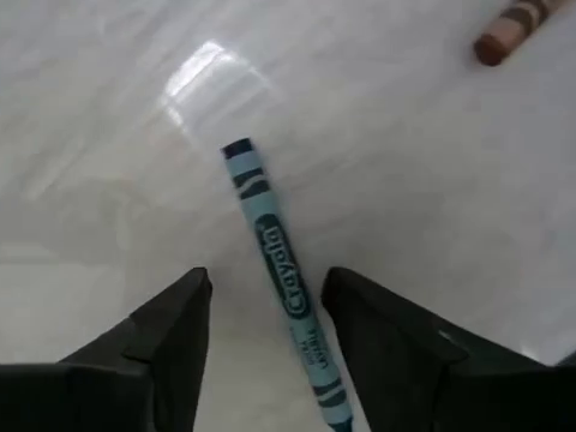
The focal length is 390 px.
Question: If the photo were cut vertically halfway between the teal-grey crayon at (244, 161) and the brown-tipped paper-wrapped crayon at (521, 19), would the teal-grey crayon at (244, 161) be on the left or right piece?
Answer: Left.

Question: If this photo were rotated 90 degrees clockwise, would the teal-grey crayon at (244, 161) be above or below the brown-tipped paper-wrapped crayon at (521, 19)?
Answer: Above.

Question: Would the brown-tipped paper-wrapped crayon at (521, 19) have a smaller row number than the teal-grey crayon at (244, 161) in an image array where row 0 is the top?
Answer: Yes.

